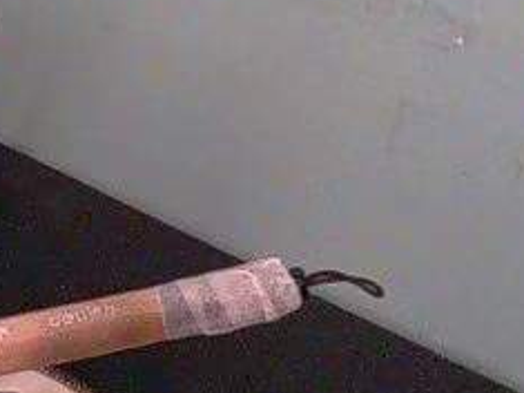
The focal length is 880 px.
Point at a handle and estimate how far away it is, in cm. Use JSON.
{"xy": [224, 300], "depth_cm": 20.5}
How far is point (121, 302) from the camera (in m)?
0.209
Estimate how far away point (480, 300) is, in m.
0.456
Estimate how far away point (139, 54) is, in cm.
46.0
